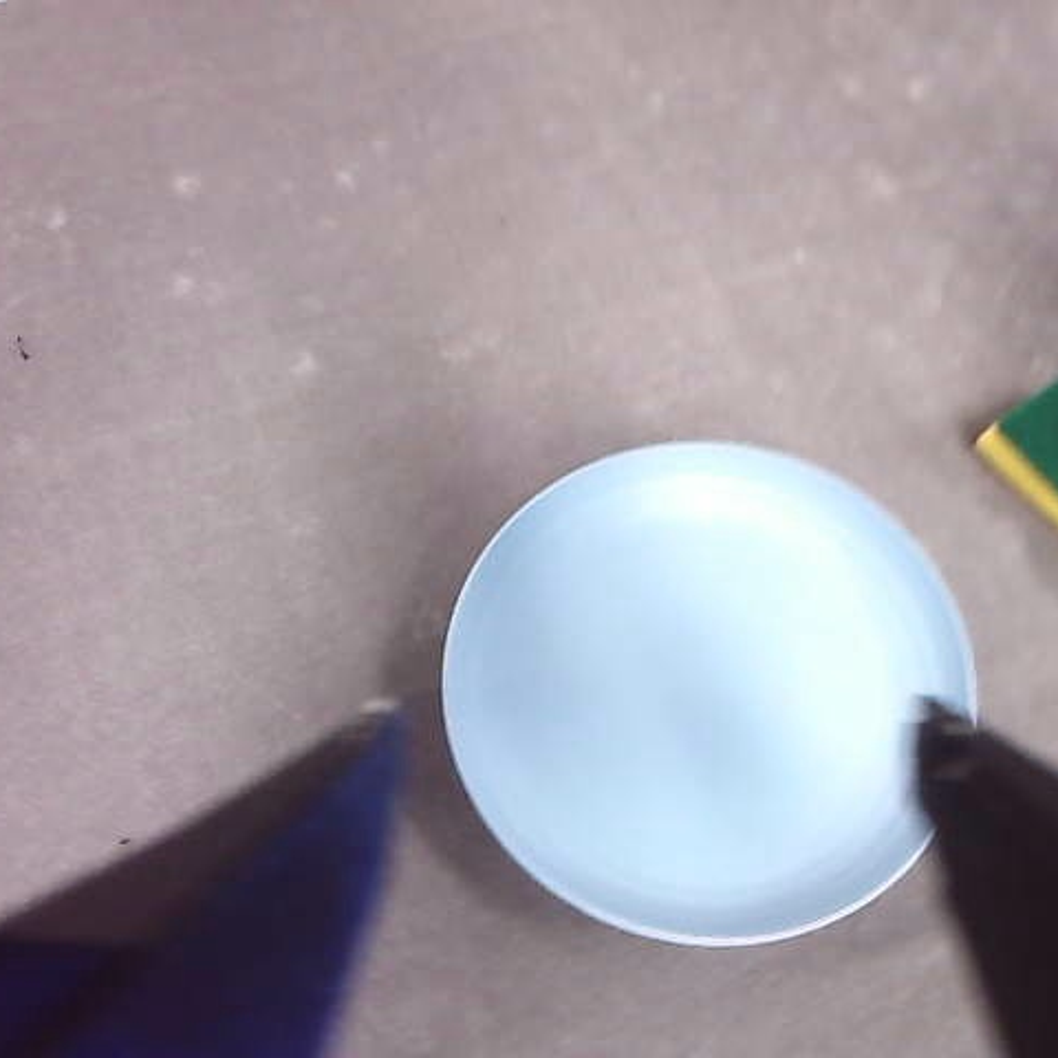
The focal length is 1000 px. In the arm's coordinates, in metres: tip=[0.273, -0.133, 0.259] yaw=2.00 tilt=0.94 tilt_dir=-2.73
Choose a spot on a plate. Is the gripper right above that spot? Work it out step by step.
Plate: at (697, 640)
Where the gripper would land: (642, 1013)
Error right in the image ≈ 0.022 m
Error up in the image ≈ 0.135 m
Image right, in the arm's axes = (cos(yaw), sin(yaw)) = (cos(2.00), sin(2.00)) = (-0.416, 0.909)
Image up, in the arm's axes = (-sin(yaw), cos(yaw)) = (-0.909, -0.416)
Move = error right × image right + error up × image up = 0.022 × (-0.416, 0.909) + 0.135 × (-0.909, -0.416) = (-0.132, -0.036) m
New position = tip + move = (0.273, -0.133) + (-0.132, -0.036) = (0.141, -0.169) m
Distance to move = √((-0.132)² + (-0.036)²) = 0.137 m
Lined up (within 0.02 m)? 0.137 ≥ 0.02, so no
